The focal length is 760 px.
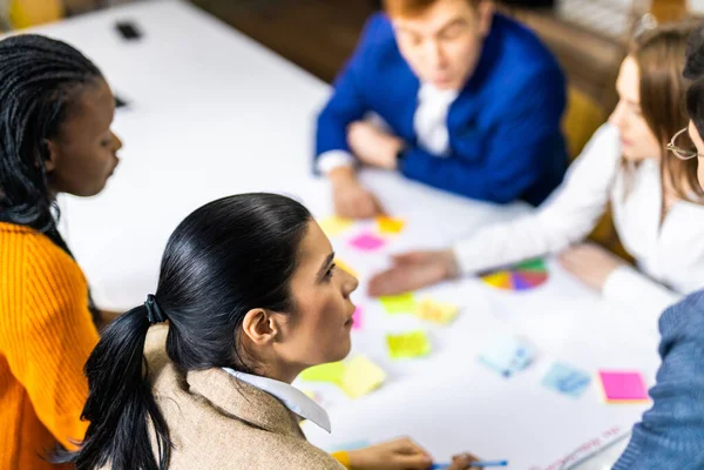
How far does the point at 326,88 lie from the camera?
2346 millimetres

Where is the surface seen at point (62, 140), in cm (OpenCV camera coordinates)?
(-45, -15, 119)

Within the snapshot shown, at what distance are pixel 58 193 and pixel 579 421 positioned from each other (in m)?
0.95

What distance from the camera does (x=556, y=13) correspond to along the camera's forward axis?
4039mm

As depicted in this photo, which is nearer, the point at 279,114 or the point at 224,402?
the point at 224,402

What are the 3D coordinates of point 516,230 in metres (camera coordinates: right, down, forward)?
(0.36, -0.01, 1.65)

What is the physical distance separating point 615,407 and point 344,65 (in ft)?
10.4

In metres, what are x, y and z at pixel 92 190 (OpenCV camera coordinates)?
(-0.44, -0.07, 1.28)

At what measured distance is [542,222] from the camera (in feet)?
5.47

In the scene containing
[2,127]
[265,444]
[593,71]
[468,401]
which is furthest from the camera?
[593,71]

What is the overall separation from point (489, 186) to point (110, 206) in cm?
91

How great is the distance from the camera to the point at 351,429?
4.17ft

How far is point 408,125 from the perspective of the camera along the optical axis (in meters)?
2.05

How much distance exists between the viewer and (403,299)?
154cm

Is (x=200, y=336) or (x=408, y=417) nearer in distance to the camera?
(x=200, y=336)

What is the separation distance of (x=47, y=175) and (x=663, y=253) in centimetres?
119

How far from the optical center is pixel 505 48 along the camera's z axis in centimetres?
185

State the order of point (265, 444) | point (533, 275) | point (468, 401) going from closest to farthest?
point (265, 444)
point (468, 401)
point (533, 275)

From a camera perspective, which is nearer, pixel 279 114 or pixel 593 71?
pixel 279 114

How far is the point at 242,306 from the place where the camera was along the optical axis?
3.10 ft

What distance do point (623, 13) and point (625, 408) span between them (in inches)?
120

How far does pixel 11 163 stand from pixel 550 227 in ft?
3.56

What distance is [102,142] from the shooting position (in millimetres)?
1258
